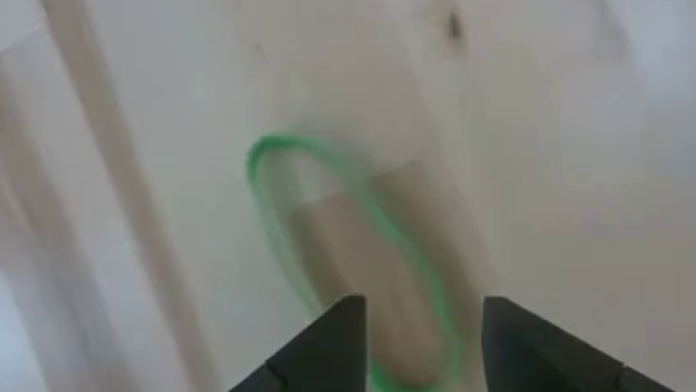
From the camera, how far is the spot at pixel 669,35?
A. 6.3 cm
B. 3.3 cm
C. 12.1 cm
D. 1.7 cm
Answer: C
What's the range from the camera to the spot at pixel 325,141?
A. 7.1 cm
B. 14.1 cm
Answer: B
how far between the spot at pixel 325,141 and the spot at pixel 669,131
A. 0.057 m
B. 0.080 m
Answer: B
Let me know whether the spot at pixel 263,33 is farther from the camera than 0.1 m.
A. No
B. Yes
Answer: B
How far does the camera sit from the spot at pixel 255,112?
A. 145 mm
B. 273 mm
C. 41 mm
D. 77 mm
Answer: A
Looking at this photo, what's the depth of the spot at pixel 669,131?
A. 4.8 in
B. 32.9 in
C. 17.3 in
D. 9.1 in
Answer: A
